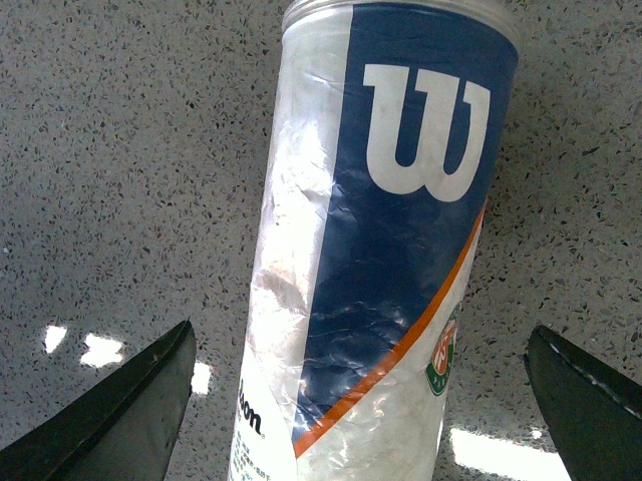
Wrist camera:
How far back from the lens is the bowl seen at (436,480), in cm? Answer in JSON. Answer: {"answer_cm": null}
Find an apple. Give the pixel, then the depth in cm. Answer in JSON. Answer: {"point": null, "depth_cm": null}
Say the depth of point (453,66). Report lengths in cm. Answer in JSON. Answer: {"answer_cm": 9.4}
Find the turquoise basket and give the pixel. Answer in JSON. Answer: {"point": null}
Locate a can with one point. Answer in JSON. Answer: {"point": [381, 252]}
